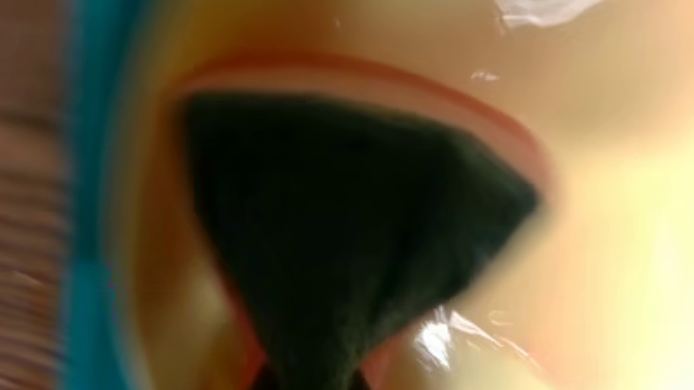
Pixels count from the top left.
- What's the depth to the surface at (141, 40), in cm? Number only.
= 9.7
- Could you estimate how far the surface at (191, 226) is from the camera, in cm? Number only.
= 10.9
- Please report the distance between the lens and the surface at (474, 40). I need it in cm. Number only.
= 9.7
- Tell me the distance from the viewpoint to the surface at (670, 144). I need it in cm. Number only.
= 10.3
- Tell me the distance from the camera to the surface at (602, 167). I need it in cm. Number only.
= 10.4
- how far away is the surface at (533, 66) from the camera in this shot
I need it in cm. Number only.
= 9.8
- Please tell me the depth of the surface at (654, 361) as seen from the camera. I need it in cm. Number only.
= 11.7
